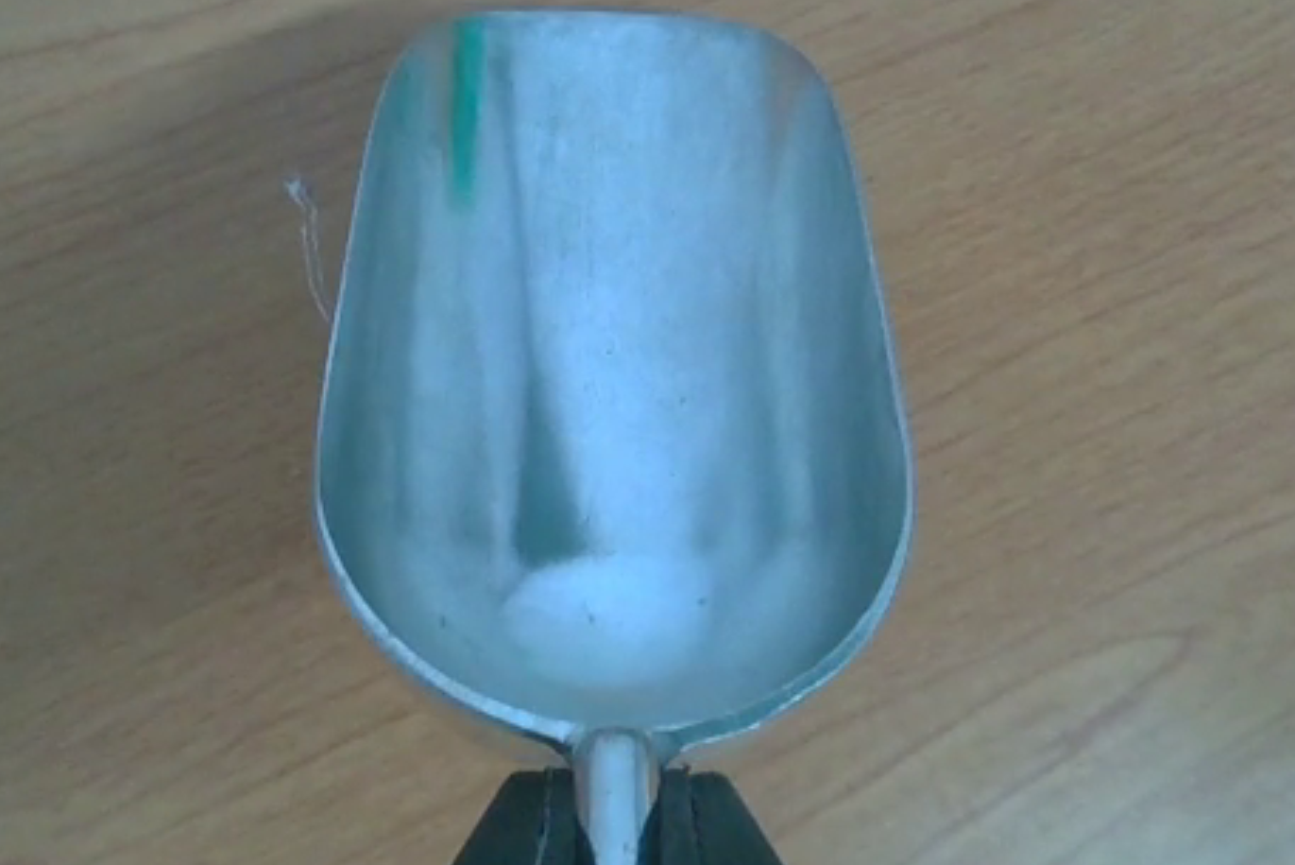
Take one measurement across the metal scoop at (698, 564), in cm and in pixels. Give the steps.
Real size ≈ 5.3 cm
Endpoints: (330, 564), (899, 564)
Apparent size = 899 − 330 = 569 px
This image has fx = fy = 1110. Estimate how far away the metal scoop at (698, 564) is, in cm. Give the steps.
Distance = focal length × real size ÷ apparent size = 1110 × 5.3 ÷ 569 = 10.3 cm
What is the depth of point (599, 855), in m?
0.081
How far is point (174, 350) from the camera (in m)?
0.164
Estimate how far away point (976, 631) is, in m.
0.171
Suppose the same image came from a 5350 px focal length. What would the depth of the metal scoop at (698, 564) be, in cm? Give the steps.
Distance = focal length × real size ÷ apparent size = 5350 × 5.3 ÷ 569 = 49.8 cm
